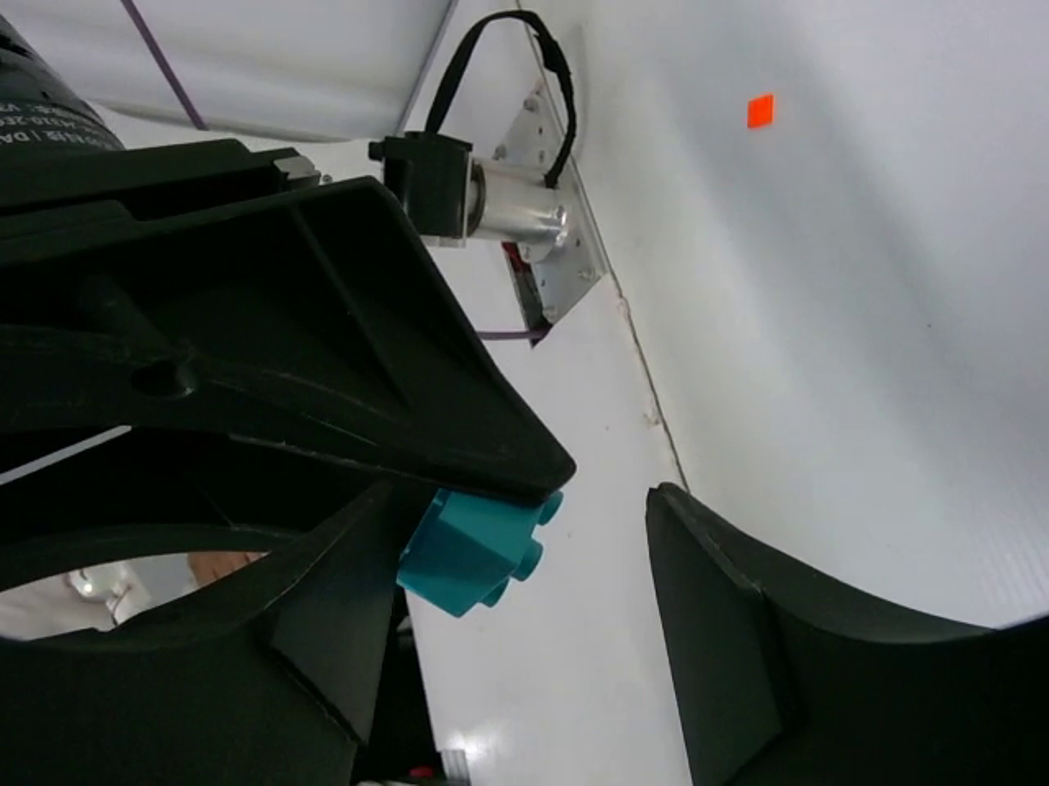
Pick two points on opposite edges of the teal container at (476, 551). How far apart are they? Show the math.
Real size: about 2.8 cm
Edges: (428, 509), (532, 569)
Apparent size = sqrt((532 - 428)^2 + (569 - 509)^2) = 120 px
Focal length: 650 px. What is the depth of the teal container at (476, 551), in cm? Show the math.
Distance = focal length * real size / apparent size = 650 * 2.8 / 120 = 15.2 cm
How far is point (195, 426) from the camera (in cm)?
11.2
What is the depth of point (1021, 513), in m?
0.280
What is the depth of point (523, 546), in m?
0.139
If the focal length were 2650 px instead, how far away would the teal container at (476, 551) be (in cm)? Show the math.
Distance = focal length * real size / apparent size = 2650 * 2.8 / 120 = 61.8 cm
